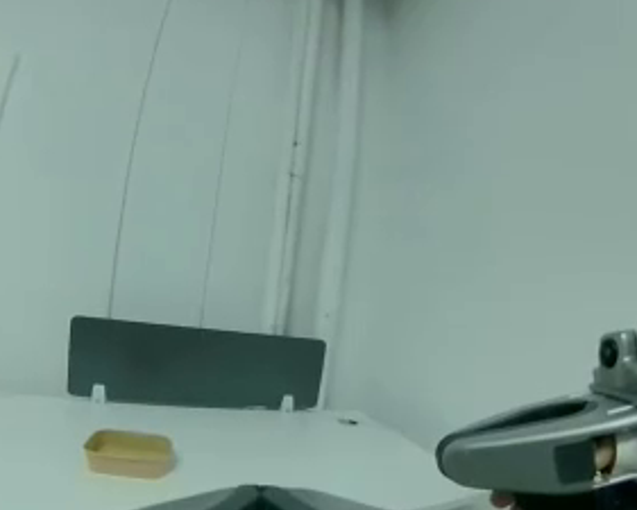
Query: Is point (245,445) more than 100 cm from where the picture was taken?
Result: no
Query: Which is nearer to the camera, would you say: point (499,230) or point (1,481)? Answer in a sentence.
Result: The closer one is point (1,481).
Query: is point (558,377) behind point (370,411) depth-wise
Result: no
